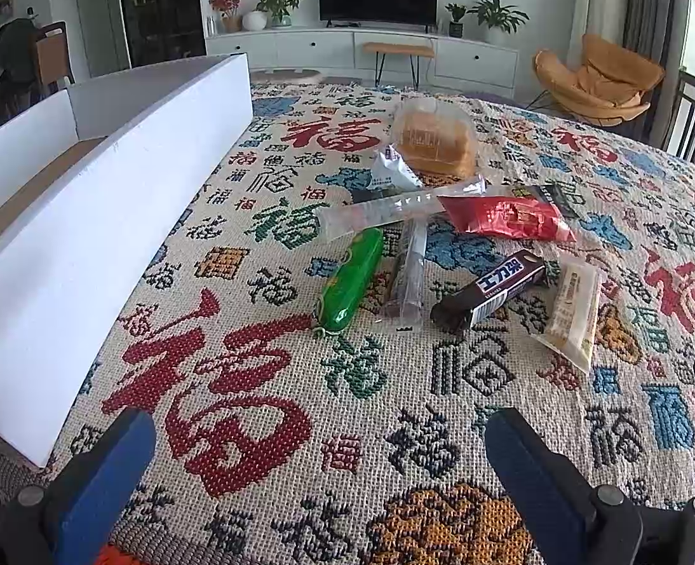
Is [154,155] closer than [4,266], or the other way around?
[4,266]

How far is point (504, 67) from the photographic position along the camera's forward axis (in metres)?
2.390

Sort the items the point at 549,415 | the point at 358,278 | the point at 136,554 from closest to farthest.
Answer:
the point at 136,554, the point at 549,415, the point at 358,278

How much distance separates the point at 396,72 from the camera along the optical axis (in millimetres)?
2561

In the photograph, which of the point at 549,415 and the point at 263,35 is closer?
the point at 549,415

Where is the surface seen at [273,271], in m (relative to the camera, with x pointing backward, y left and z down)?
(-0.272, 0.052, -0.008)

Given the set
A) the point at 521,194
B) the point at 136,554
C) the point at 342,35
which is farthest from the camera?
the point at 342,35

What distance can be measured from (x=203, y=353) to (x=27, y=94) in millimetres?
3919

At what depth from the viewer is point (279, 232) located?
0.306m

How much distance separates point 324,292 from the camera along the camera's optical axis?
0.750 feet

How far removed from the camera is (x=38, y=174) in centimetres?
39.5

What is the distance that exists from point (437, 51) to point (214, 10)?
176.4 cm

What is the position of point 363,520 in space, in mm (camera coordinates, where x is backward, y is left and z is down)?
(-149, -9, 104)

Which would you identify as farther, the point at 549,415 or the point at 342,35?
the point at 342,35

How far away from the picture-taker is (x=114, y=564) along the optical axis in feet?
0.387

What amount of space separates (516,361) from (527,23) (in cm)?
309.6

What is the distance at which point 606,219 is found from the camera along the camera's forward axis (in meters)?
0.348

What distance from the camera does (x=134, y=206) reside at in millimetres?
243

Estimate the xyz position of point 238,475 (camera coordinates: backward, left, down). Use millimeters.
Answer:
(-164, 50, 91)

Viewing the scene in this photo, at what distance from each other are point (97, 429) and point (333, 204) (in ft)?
0.836

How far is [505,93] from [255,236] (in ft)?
9.456

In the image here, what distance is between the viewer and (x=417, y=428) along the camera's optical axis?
0.186 m

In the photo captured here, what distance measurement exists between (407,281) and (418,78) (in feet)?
9.189
